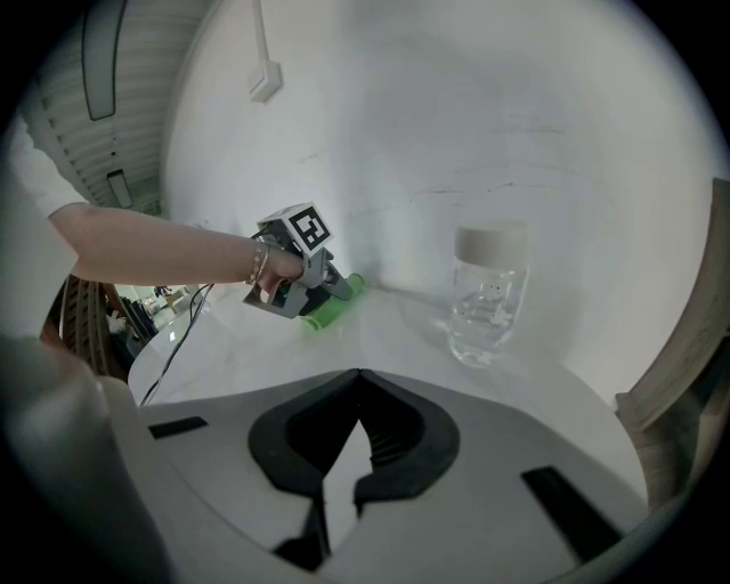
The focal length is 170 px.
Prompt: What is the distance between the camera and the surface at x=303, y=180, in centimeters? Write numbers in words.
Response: thirty-six centimetres

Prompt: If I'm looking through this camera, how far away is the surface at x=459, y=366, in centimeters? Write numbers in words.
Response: seventeen centimetres

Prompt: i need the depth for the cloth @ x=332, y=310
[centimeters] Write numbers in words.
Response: thirty-one centimetres

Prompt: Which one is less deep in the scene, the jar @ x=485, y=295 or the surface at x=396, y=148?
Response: the jar @ x=485, y=295

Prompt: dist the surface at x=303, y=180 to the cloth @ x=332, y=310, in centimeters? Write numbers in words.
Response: thirty-one centimetres

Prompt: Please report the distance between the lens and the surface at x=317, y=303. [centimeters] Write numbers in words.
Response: twenty-nine centimetres

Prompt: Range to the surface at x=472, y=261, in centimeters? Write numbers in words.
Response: twelve centimetres

